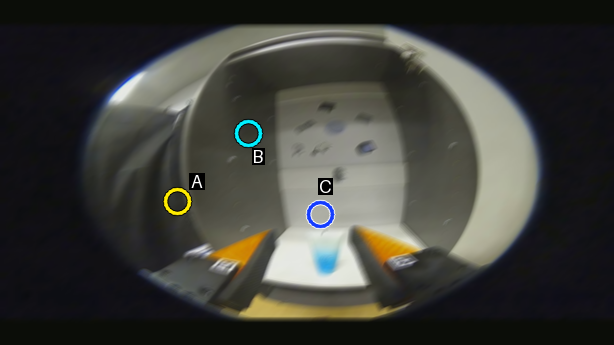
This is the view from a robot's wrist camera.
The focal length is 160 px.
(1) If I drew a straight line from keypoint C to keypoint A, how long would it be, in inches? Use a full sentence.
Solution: distance from keypoint C to keypoint A is roughly 37.6 inches
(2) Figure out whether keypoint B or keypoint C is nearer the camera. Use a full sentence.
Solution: Comparing keypoint C with keypoint B, the nearer to the camera is keypoint B.
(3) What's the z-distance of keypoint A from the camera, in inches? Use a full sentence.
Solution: From where the picture was taken, keypoint A is about 29.6 inches away.
